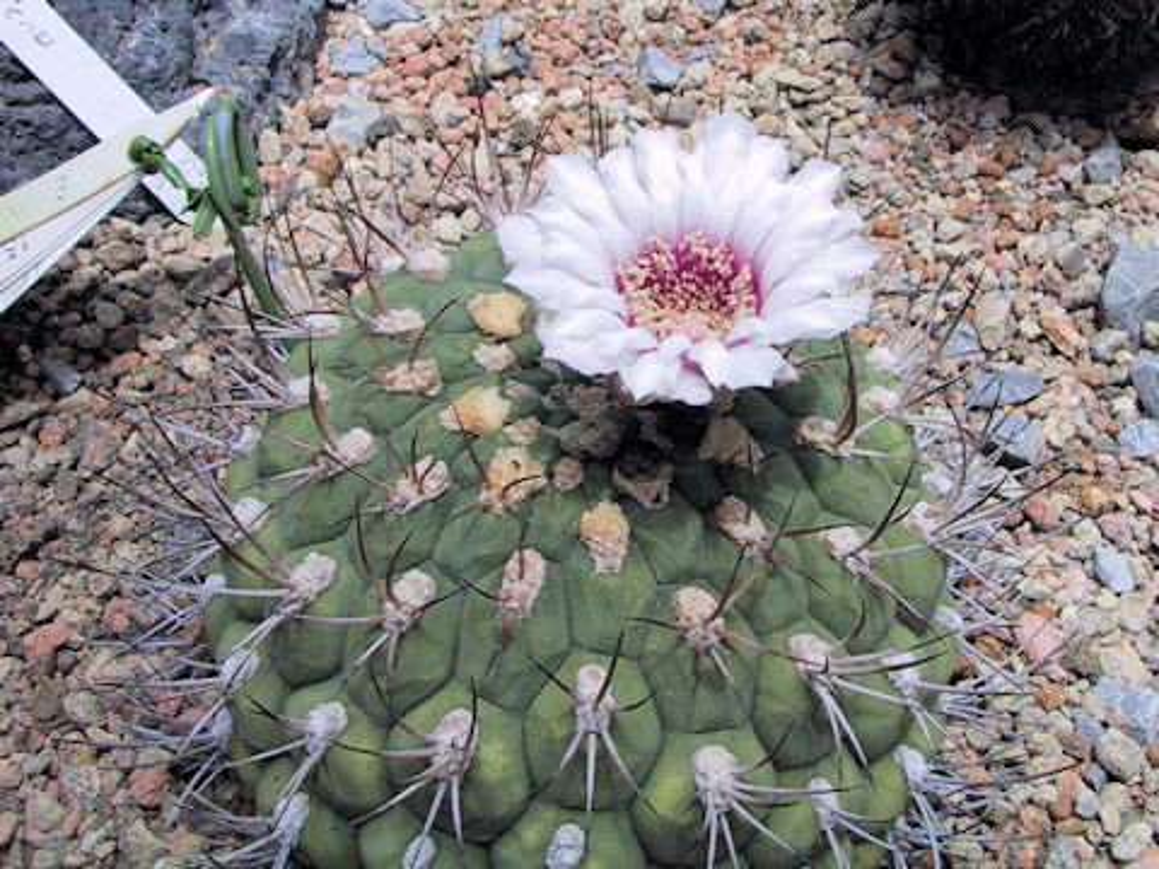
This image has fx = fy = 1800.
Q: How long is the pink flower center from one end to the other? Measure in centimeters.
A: Around 2.0 cm
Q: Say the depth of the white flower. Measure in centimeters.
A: Around 24.9 cm
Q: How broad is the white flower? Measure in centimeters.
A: Around 4.9 cm
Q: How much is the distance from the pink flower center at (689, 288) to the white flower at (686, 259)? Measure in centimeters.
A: Around 0.4 cm
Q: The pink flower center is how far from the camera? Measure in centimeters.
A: Around 24.8 cm
